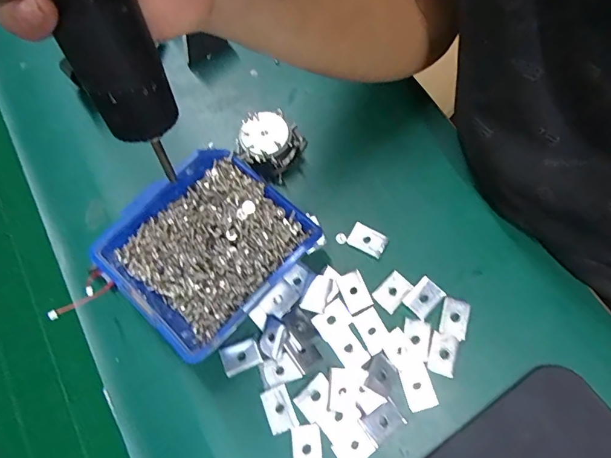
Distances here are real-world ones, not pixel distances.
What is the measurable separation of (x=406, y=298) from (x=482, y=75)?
16.8 cm

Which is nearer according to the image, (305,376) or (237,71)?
(305,376)

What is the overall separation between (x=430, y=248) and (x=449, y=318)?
0.055 metres

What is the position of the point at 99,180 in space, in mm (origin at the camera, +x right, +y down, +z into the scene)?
(-171, -40, 370)

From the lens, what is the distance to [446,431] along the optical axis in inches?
12.11

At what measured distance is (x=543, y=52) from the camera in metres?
0.237

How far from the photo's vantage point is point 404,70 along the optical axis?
1.122 ft

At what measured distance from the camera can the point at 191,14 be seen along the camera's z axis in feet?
0.647

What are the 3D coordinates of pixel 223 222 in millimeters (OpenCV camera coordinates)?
(-60, -5, 325)

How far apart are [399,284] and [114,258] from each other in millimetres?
207

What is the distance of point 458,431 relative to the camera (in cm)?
30.7

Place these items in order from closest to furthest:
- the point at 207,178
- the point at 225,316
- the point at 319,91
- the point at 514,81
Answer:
the point at 514,81 → the point at 225,316 → the point at 207,178 → the point at 319,91

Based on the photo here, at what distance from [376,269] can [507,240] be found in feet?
0.353

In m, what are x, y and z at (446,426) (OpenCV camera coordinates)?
(0.097, 0.135, 0.308)

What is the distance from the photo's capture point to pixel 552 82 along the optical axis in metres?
0.241

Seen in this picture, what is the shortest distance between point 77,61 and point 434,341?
0.916 feet

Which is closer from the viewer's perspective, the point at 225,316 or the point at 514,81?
the point at 514,81

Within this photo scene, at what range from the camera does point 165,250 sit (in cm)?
32.1

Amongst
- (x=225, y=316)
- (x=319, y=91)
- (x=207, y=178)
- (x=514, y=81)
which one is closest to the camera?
(x=514, y=81)

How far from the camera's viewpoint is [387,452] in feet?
1.001

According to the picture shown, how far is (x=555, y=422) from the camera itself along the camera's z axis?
0.988 feet

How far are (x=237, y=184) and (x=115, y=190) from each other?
0.119m
